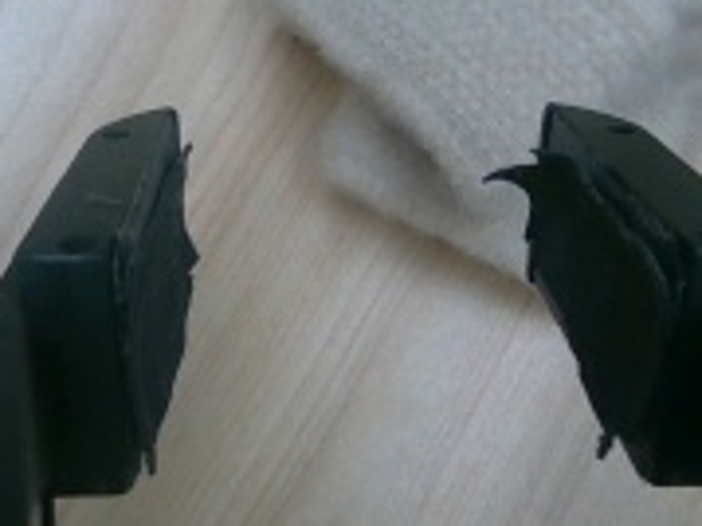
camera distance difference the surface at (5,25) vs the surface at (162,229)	9 centimeters
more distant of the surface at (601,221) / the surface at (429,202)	The surface at (429,202)
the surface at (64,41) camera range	18 centimeters
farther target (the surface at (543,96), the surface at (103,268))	The surface at (543,96)
